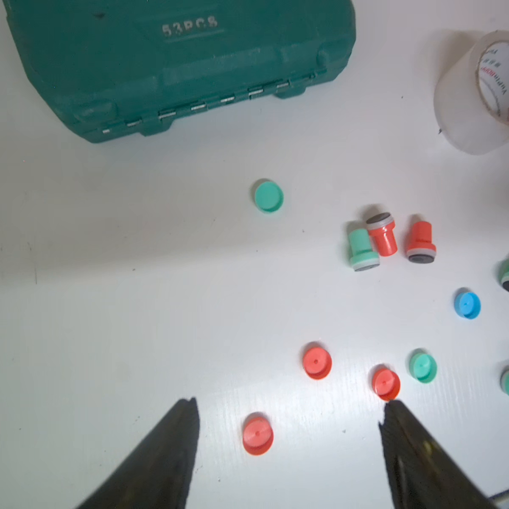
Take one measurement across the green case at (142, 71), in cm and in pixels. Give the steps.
Real size ~ 23.2 cm
Opposite edges: (25, 71), (340, 71)
Apparent size = 340 - 25 = 315 px
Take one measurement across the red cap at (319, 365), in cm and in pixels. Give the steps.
Real size ~ 2.8 cm
Opposite edges: (309, 348), (325, 376)
Apparent size = sqrt((325 - 309)**2 + (376 - 348)**2) = 32 px
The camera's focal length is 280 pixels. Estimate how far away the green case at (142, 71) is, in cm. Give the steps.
Distance = focal length * real size / apparent size = 280 * 23.2 / 315 = 20.6 cm
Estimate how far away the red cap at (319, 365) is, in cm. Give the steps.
Distance = focal length * real size / apparent size = 280 * 2.8 / 32 = 24.5 cm
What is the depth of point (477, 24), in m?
0.327
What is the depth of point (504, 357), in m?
0.307
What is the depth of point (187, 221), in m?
0.246
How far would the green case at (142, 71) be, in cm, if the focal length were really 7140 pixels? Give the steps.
Distance = focal length * real size / apparent size = 7140 * 23.2 / 315 = 525.9 cm
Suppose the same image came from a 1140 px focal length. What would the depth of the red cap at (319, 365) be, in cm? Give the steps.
Distance = focal length * real size / apparent size = 1140 * 2.8 / 32 = 99.8 cm
